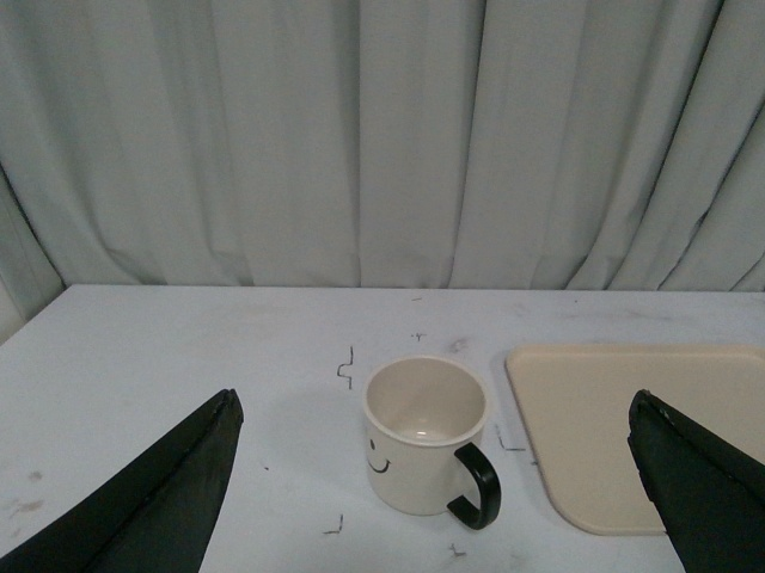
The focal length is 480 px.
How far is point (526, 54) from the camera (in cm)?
45.6
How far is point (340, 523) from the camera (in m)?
0.354
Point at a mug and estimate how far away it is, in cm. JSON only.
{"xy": [426, 405], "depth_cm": 41.6}
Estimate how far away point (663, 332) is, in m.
0.569
